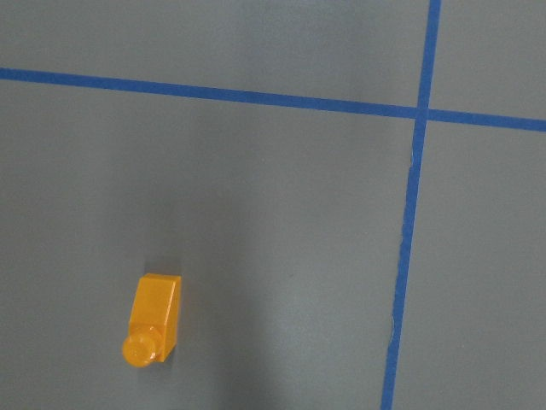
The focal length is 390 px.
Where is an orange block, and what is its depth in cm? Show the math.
Position in the image: (150, 341)
Edge pixels: (147, 365), (156, 274)
Apparent size = sqrt((156 - 147)^2 + (365 - 274)^2) = 91 px
Actual size: about 7.4 cm
Distance from the camera = focal length * actual size / apparent size = 390 * 7.4 / 91 = 31.7 cm
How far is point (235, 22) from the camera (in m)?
0.344
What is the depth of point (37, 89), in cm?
34.9
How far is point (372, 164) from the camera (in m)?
0.348
